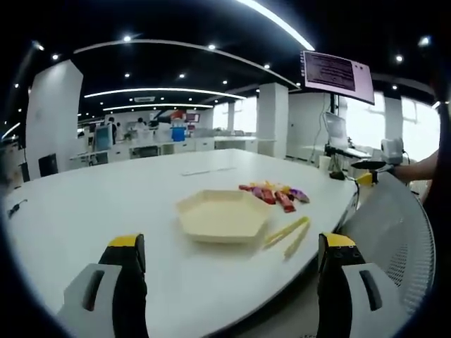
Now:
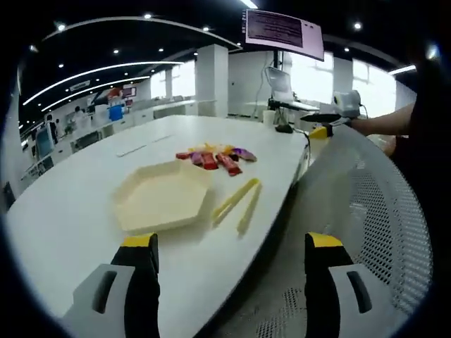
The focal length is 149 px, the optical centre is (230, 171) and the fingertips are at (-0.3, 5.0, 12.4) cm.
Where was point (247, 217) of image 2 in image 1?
[294, 246]
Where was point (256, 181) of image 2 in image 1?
[306, 219]
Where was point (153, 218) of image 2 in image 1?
[213, 231]
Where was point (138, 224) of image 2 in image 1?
[201, 232]
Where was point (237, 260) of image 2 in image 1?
[279, 277]
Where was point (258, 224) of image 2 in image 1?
[303, 252]
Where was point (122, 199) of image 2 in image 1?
[187, 210]
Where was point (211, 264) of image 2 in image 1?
[256, 276]
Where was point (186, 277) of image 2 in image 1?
[232, 282]
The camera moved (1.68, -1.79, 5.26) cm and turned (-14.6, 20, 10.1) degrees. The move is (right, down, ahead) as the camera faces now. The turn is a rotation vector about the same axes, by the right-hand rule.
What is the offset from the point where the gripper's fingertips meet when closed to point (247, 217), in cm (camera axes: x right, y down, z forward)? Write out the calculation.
Same point in image 1: (294, 246)
Lens distortion: too large to triangulate
Depth by eye ≈ 23.5 cm
Right of the camera ≈ 2.7 cm
Down from the camera ≈ 7.5 cm
Offset = (right, down, depth) - fingertips = (2.7, 7.5, 23.5) - (-0.3, 5.0, 12.4) = (3.0, 2.5, 11.1) cm
Between the fingers? no
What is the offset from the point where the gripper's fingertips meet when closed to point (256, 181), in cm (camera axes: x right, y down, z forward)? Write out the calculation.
Same point in image 1: (306, 219)
Lens distortion: too large to triangulate
Depth by eye ≈ 31.6 cm
Right of the camera = (x - centre x) * depth / focal length = (256 - 230) * 31.6 / 149 = 5.5 cm
Down from the camera = (y - centre y) * depth / focal length = (181 - 171) * 31.6 / 149 = 2.1 cm
Offset = (right, down, depth) - fingertips = (5.5, 2.1, 31.6) - (-0.3, 5.0, 12.4) = (5.8, -2.9, 19.2) cm
Between the fingers? no
